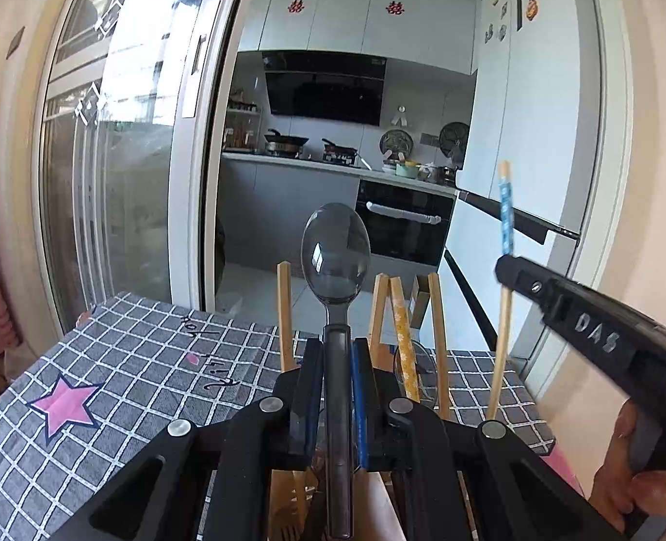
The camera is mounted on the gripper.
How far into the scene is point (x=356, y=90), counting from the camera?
192.5 centimetres.
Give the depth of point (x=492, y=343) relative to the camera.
62.5 centimetres.
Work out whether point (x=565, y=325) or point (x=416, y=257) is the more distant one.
Point (x=416, y=257).
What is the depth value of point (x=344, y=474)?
8.7 centimetres.
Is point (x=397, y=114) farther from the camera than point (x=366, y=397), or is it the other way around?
Point (x=397, y=114).
